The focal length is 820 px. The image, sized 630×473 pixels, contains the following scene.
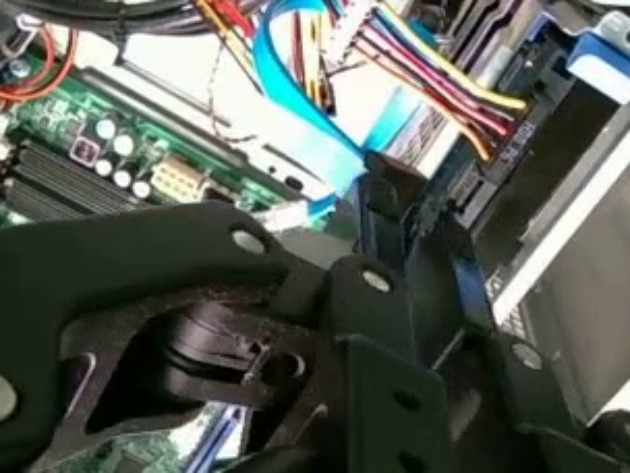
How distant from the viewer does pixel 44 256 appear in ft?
0.295

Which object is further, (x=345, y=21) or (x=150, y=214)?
(x=345, y=21)

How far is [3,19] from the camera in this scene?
0.319 metres

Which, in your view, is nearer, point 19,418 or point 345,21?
point 19,418

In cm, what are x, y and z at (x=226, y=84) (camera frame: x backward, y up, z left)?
(-35.9, 6.5, 3.7)

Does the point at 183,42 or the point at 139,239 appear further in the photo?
the point at 183,42

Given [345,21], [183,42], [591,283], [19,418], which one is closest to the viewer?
[19,418]

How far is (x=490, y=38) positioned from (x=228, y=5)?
89 millimetres

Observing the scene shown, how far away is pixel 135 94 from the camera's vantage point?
363 millimetres

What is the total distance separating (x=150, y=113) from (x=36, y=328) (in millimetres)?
294

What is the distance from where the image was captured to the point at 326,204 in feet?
1.032

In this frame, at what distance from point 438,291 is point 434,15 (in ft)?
0.615

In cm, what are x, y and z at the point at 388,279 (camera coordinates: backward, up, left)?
(-12.4, -0.7, -1.1)

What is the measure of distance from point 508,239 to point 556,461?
12.7cm

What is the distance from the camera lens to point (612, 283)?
12.10 inches

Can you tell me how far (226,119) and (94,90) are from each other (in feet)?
0.189

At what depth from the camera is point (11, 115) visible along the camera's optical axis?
0.364 metres

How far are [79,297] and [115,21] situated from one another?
235mm

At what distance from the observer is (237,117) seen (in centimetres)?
36.0

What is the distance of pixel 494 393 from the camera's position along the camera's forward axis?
11.7 cm

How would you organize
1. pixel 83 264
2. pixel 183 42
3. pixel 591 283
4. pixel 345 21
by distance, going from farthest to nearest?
pixel 183 42, pixel 591 283, pixel 345 21, pixel 83 264

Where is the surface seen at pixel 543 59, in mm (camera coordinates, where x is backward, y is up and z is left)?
(-200, 43, -56)

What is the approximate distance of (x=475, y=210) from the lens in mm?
217
